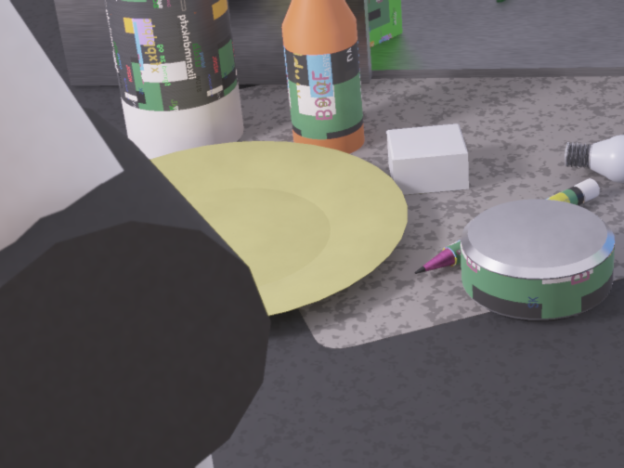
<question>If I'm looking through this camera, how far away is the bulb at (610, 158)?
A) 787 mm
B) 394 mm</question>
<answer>A) 787 mm</answer>
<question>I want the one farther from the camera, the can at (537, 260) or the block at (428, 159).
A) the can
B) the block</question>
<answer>B) the block</answer>
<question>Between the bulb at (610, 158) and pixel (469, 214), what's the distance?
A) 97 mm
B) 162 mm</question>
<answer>A) 97 mm</answer>
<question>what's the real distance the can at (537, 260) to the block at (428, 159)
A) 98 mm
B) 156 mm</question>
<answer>B) 156 mm</answer>
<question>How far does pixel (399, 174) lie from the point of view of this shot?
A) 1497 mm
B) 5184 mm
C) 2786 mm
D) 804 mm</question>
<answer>D) 804 mm</answer>
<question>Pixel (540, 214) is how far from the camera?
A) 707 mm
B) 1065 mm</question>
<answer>A) 707 mm</answer>
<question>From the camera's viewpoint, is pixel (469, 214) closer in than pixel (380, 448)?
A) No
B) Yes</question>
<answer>A) No</answer>
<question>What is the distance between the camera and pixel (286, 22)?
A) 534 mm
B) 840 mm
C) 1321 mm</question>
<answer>B) 840 mm</answer>
